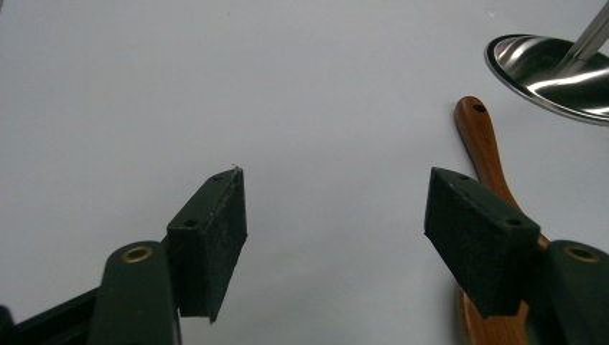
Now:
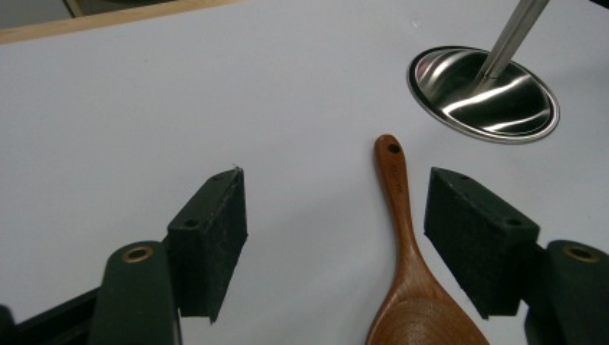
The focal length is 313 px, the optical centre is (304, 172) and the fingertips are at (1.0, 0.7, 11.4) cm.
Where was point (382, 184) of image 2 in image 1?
[467, 139]
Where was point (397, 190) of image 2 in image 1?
[486, 142]
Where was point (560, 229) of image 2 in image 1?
out of view
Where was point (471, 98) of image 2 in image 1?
[559, 78]
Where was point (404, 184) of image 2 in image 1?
[492, 140]
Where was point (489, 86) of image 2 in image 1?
[578, 68]
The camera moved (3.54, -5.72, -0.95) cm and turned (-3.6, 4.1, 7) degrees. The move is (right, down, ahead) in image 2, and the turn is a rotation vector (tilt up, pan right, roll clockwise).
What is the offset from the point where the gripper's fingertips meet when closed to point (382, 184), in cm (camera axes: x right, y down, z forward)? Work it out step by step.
Match in image 1: (467, 139)
Lens distortion: small
Corrected for the turn = (467, 139) rotated by (3.6, -4.1, -7) degrees = (435, 103)
Parallax in y = 103 - 184 = -81 px
Pixels from centre = 103 - 172 = -69 px
Depth = (focal length * move down - pixels from centre * move ahead) / parallax = (313 * (-5.72) - (-69) * (-0.95)) / (-81) = (-1790.36 - 65.55) / (-81) = -1855.91 / (-81) = 22.9 cm
Right of the camera = (x - centre x) * depth / focal length = (382 - 304) * 22.9 / 313 = 5.7 cm
Down from the camera = (y - centre y) * depth / focal length = (184 - 172) * 22.9 / 313 = 0.9 cm
Offset = (right, down, depth) - fingertips = (5.7, 0.9, 22.9) - (1.0, 0.7, 11.4) = (4.7, 0.2, 11.5) cm
Between the fingers? no
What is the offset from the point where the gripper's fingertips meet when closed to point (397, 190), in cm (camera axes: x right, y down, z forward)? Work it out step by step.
Match in image 1: (486, 142)
Lens distortion: small
Corrected for the turn = (486, 142) rotated by (3.6, -4.1, -7) degrees = (453, 103)
Parallax in y = 103 - 190 = -87 px
Pixels from centre = 103 - 172 = -69 px
Depth = (focal length * move down - pixels from centre * move ahead) / parallax = (313 * (-5.72) - (-69) * (-0.95)) / (-87) = (-1790.36 - 65.55) / (-87) = -1855.91 / (-87) = 21.3 cm
Right of the camera = (x - centre x) * depth / focal length = (397 - 304) * 21.3 / 313 = 6.3 cm
Down from the camera = (y - centre y) * depth / focal length = (190 - 172) * 21.3 / 313 = 1.2 cm
Offset = (right, down, depth) - fingertips = (6.3, 1.2, 21.3) - (1.0, 0.7, 11.4) = (5.3, 0.5, 9.9) cm
Between the fingers? no
